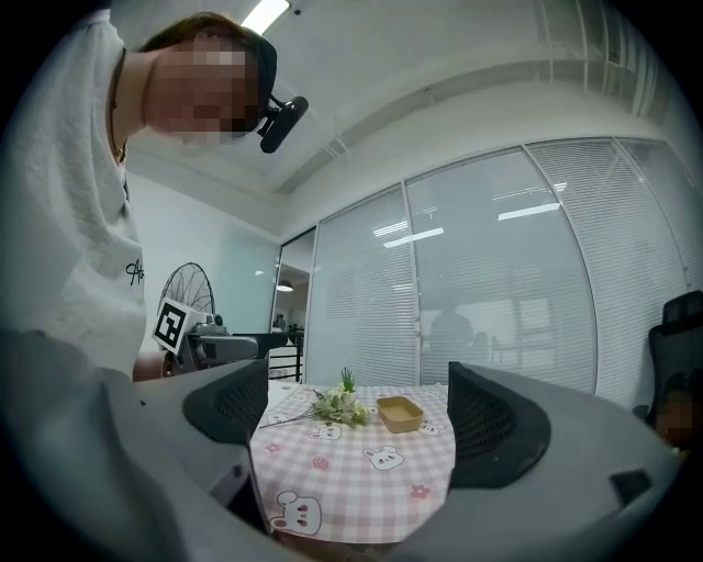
How far does pixel 278,265 lie from the point of view of this shot? A rough figure will do. Tell me briefly.
=> 2.4 m, roughly.
Report the depth value at pixel 347,246. A rough figure will do. Tell me briefly.
=> Looks like 1.6 m.
Find the depth of pixel 267,223. A rough figure will do. Answer in a sentence.
=> The camera is 2.3 m from pixel 267,223.
Tell me the distance from the viewpoint to pixel 271,389. A rough figure will do. Answer in a sentence.
=> The camera is 0.6 m from pixel 271,389.
Compute the depth of pixel 435,343 in camera coordinates. A rough figure will do. Answer in a sentence.
=> The depth is 0.9 m.
